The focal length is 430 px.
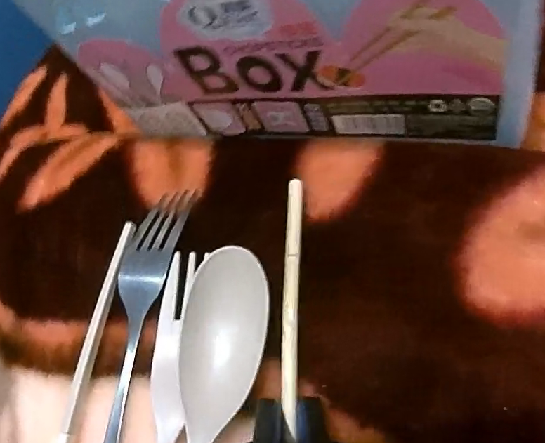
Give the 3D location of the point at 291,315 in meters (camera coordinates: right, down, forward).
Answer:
(0.006, 0.028, 0.127)

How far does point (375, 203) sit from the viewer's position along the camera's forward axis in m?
0.142

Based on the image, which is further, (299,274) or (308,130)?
(308,130)

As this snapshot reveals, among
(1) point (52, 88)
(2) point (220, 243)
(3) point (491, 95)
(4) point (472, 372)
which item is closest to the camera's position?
(4) point (472, 372)

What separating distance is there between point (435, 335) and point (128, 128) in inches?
8.12

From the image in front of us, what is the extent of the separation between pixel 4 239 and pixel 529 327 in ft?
0.853

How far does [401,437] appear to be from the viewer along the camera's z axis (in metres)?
0.101

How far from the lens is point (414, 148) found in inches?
5.86

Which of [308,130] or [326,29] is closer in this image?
[326,29]

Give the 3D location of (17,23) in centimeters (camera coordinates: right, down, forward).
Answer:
(-38.0, -32.0, 52.3)

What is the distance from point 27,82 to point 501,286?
39.0 cm

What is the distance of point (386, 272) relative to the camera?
0.128 metres

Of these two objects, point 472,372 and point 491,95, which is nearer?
point 472,372

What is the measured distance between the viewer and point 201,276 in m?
0.138

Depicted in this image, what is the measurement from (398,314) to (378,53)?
80mm

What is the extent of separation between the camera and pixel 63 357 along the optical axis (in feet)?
0.524

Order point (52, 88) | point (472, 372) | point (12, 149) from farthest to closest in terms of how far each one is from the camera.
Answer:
1. point (52, 88)
2. point (12, 149)
3. point (472, 372)

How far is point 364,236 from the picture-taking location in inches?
5.41

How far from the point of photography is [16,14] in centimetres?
51.4

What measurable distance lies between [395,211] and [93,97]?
229 mm

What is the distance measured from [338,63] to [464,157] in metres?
0.054

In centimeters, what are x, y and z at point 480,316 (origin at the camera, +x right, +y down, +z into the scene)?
(5.9, 2.5, 11.1)

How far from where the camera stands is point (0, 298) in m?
0.197
